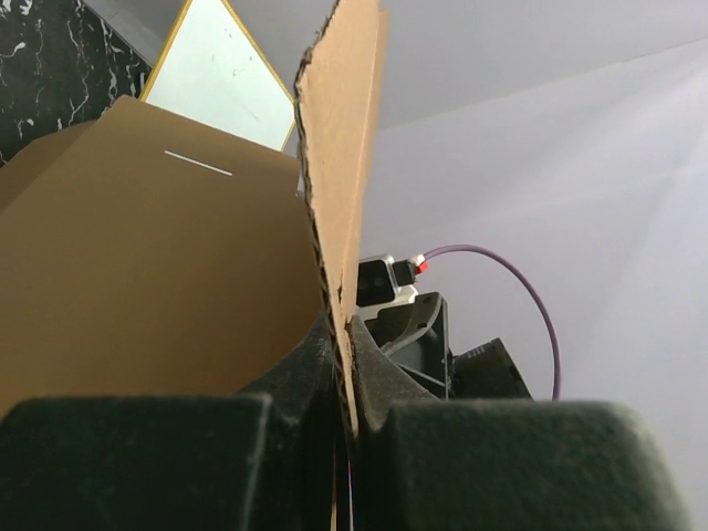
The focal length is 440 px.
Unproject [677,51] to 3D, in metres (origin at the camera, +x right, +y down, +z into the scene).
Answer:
(0.579, -0.379, 0.749)

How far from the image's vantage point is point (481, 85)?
0.80 m

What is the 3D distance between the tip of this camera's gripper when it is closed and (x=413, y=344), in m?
0.17

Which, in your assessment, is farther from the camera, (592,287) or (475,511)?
(592,287)

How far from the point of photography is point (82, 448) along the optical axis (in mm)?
31

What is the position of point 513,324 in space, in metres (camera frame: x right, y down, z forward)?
(0.279, 0.093, 0.718)

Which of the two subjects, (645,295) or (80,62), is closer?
(80,62)

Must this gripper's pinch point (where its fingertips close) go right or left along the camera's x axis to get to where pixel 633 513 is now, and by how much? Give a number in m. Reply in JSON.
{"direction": "right", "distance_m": 0.021}

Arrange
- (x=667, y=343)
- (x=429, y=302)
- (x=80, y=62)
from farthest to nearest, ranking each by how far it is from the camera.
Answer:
1. (x=667, y=343)
2. (x=80, y=62)
3. (x=429, y=302)

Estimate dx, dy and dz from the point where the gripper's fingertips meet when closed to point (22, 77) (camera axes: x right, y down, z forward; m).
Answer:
(-0.286, -0.188, 0.232)

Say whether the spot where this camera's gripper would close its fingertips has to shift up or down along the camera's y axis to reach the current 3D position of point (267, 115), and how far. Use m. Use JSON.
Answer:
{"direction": "up", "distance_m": 0.255}

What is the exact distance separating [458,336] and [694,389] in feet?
1.10

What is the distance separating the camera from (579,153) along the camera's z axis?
753 millimetres

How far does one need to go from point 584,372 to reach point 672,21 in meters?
0.59

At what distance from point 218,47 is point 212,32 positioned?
19mm

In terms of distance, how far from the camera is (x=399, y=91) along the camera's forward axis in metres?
0.80

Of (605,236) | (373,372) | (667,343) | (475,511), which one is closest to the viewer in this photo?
(475,511)

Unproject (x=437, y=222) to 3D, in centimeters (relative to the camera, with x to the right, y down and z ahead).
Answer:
(17.0, -8.5, 80.6)

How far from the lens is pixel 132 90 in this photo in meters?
0.54

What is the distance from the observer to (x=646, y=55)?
2.511 feet

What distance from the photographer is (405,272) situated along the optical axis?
39.2cm

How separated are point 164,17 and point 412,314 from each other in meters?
0.51

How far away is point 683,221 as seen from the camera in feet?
2.20

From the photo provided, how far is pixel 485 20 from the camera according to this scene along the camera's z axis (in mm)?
668

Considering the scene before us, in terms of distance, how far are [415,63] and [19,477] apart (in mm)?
809

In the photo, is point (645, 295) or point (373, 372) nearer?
point (373, 372)

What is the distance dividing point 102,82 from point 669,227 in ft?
2.69
